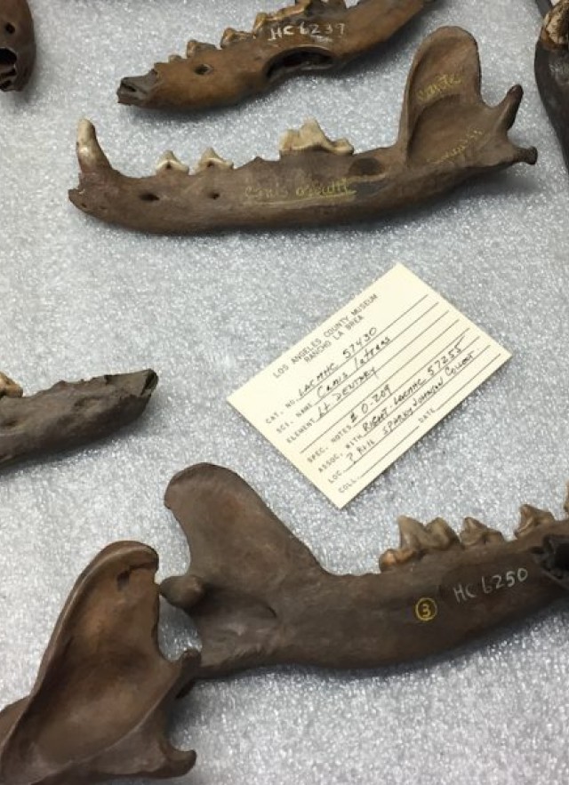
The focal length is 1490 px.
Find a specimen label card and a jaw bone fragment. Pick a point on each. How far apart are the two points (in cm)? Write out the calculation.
Specimen label card: at (367, 384), depth ~ 48.8 cm
Jaw bone fragment: at (322, 163), depth ~ 51.1 cm
Offset in the image plane ~ 7.7 cm
Depth offset = 51.1 - 48.8 = 2.3 cm
Distance = sqrt(offset in the image plane**2 + depth offset**2) = sqrt(7.7**2 + 2.3**2) = 8.0 cm
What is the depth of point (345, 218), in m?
0.511
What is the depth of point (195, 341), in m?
0.501
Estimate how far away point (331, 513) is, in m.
0.472
